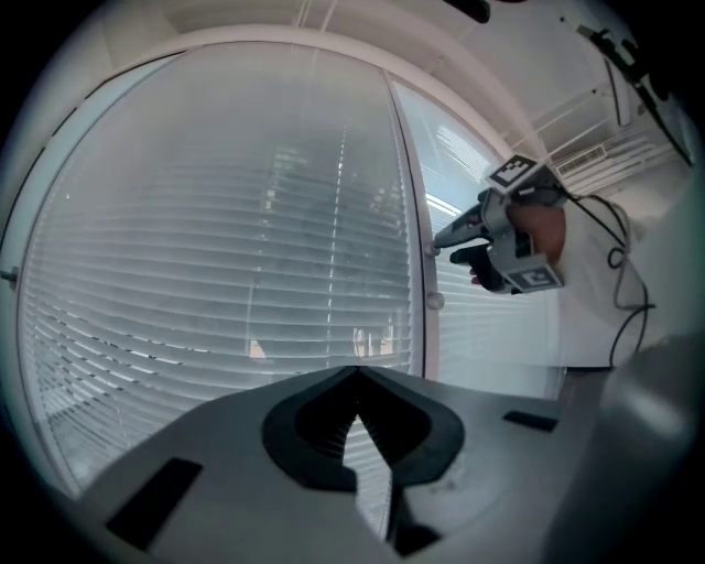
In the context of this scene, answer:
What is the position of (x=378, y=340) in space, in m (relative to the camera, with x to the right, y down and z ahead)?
(0.041, 0.096, 0.262)

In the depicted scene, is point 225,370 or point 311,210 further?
point 311,210

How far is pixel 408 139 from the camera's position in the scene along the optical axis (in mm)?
358

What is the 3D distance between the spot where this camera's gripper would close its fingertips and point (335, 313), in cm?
14.0

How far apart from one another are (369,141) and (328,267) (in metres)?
0.35

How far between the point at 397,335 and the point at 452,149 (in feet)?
2.41

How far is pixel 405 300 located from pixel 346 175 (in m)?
0.27

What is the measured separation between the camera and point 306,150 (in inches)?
10.81

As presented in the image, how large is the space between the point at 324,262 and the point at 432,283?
0.19 m

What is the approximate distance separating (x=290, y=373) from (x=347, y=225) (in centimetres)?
25.1

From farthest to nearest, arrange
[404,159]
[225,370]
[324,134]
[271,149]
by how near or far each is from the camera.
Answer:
1. [404,159]
2. [324,134]
3. [271,149]
4. [225,370]

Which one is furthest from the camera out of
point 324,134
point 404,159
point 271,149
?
point 404,159

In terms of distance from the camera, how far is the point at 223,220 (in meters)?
0.20

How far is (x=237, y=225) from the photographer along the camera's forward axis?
0.21 m

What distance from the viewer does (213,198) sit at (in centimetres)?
20.2

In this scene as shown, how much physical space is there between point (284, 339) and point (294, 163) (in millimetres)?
305

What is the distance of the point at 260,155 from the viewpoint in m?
0.24

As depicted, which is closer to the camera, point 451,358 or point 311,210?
point 311,210

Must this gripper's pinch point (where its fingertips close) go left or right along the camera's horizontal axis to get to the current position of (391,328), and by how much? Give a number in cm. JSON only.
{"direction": "right", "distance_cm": 5.7}

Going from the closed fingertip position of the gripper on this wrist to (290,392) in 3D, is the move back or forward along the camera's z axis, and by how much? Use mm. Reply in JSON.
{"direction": "back", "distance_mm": 44}

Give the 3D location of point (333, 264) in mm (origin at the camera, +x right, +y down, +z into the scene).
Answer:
(-31, -28, 257)

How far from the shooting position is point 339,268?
260 millimetres

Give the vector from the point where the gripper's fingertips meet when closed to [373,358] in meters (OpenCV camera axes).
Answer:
(0.025, 0.070, 0.144)

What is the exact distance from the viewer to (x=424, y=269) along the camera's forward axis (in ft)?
0.93

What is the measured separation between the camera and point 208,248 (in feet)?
0.63

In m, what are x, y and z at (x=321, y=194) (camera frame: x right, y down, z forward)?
(-0.057, -0.156, 0.270)

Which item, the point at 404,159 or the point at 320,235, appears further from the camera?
the point at 404,159
